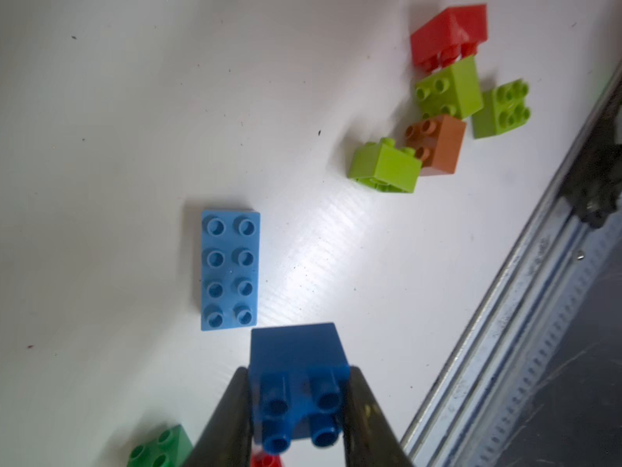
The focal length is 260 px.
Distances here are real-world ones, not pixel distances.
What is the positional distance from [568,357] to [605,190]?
0.174 m

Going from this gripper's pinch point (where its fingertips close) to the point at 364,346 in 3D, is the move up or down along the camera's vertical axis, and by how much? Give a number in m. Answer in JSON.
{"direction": "down", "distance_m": 0.033}

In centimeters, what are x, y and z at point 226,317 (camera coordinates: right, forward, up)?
(-4.8, 14.6, -4.5)

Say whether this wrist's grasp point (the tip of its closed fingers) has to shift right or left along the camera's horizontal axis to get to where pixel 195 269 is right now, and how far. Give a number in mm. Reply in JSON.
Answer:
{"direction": "left", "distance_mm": 65}

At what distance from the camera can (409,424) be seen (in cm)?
24.0

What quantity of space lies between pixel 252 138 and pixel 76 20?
3.67 inches

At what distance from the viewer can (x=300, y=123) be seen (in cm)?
16.3

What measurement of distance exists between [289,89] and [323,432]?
0.526ft

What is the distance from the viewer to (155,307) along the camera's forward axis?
5.85 inches

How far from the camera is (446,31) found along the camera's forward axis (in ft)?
0.524

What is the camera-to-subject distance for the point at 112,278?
0.138m

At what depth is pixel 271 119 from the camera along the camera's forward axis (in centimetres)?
15.6

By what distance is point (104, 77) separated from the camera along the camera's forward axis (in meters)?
0.124

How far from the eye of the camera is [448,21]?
0.515 feet

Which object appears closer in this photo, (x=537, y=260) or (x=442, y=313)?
(x=442, y=313)

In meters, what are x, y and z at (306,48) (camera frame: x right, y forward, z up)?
(-0.003, 0.157, 0.105)

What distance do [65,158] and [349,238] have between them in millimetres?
167

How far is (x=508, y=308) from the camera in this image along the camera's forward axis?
26.1cm

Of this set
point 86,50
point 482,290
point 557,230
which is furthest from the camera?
point 557,230

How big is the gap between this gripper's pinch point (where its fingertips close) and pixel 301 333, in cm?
1.6

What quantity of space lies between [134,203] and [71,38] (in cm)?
7.6

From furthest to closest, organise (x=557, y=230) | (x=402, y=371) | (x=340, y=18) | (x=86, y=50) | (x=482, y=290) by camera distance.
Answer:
1. (x=557, y=230)
2. (x=482, y=290)
3. (x=402, y=371)
4. (x=340, y=18)
5. (x=86, y=50)

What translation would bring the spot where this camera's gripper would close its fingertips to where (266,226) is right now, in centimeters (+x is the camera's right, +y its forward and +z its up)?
(-2.4, 7.0, 5.4)

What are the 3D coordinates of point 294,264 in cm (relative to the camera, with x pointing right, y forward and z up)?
(-1.2, 17.6, -1.9)

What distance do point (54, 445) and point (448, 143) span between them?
0.937 ft

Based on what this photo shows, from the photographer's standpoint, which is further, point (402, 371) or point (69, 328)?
point (402, 371)

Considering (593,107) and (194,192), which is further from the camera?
(593,107)
